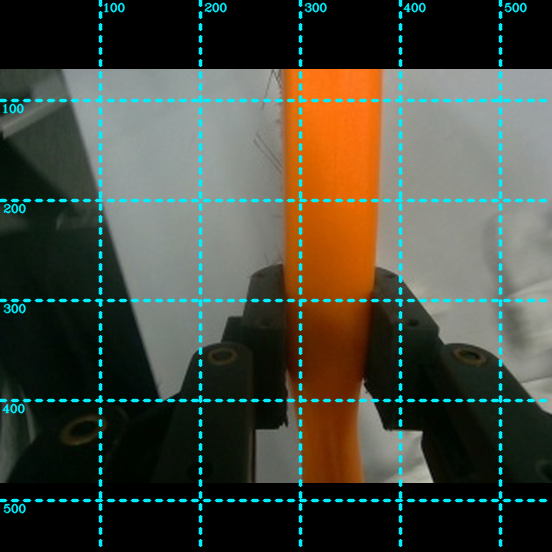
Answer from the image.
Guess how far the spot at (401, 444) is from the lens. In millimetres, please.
It's about 169 mm away.

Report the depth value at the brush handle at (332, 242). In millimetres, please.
84 mm or so.

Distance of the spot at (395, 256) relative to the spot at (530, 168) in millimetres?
That's roughly 79 mm.

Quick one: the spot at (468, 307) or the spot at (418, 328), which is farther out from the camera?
The spot at (468, 307), by depth.

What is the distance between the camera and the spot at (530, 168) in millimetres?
Approximately 181 mm.

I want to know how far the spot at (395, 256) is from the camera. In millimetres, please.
Looks like 187 mm.

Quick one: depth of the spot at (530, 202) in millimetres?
178 mm.

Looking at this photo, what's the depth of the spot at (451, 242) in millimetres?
183 mm.

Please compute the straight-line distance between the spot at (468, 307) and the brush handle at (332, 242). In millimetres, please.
Straight line: 123 mm.

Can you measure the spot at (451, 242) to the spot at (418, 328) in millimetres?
approx 127 mm

